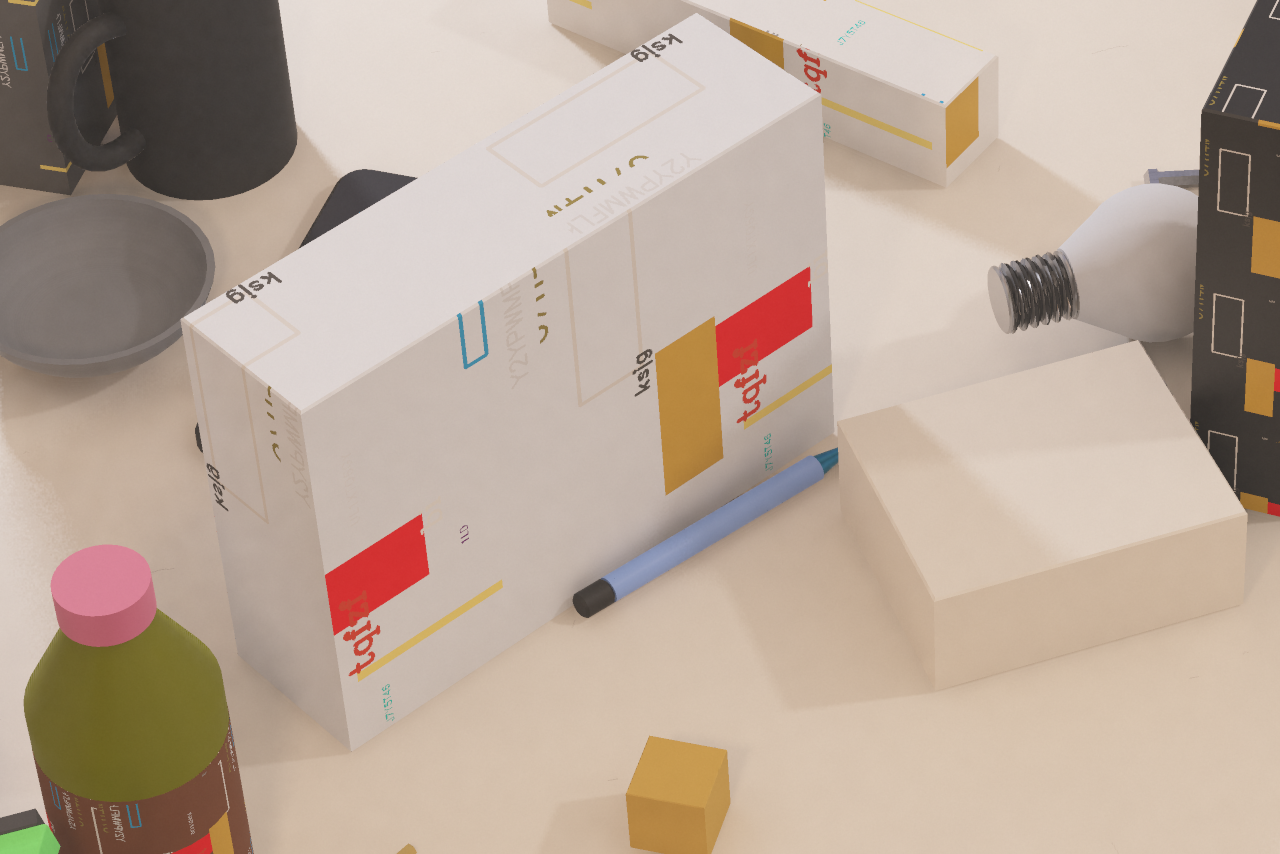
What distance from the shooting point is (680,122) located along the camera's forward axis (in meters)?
1.48

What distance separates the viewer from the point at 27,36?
5.467ft

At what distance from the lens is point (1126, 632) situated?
4.972 feet

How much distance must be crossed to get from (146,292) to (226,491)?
0.22m

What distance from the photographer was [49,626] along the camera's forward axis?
155.1cm

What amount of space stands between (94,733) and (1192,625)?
39.1 cm

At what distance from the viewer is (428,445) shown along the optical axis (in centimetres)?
144.4

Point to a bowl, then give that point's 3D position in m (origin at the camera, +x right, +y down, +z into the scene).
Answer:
[98,283], at (-0.201, -0.053, 1.674)

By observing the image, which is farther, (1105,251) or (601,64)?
(601,64)

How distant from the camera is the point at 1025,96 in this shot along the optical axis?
172.9 cm

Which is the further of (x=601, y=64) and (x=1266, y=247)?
(x=601, y=64)

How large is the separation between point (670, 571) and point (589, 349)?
4.37 inches

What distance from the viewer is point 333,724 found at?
4.919ft

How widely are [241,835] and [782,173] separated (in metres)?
0.29

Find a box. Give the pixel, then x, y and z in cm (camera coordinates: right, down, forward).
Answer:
(516,375), at (-4.0, -1.7, 145.7)

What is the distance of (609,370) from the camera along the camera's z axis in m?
1.49

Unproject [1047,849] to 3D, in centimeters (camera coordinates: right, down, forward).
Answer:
(13.1, 13.6, 145.2)

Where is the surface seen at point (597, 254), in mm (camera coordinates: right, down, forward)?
(-14, -56, 1454)

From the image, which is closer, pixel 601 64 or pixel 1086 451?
pixel 1086 451
